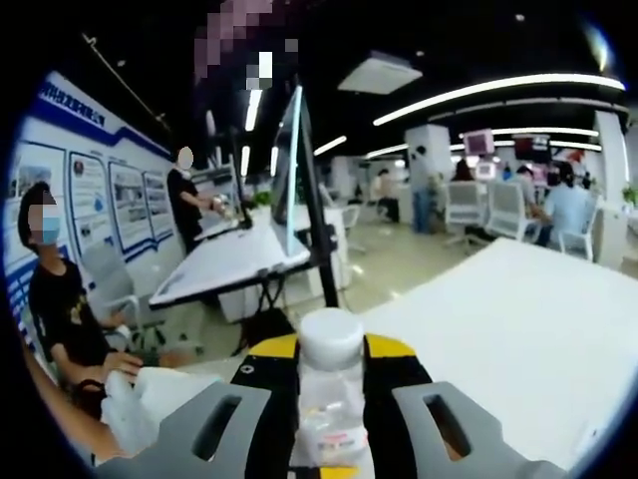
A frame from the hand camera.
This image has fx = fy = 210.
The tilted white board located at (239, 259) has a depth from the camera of 33.1 cm.
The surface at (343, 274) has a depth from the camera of 201.5 cm.
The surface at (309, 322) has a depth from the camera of 10.2 cm.
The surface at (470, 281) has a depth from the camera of 39.8 cm.
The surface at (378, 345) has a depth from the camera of 9.4 cm.
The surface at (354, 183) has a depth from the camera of 476.0 cm.
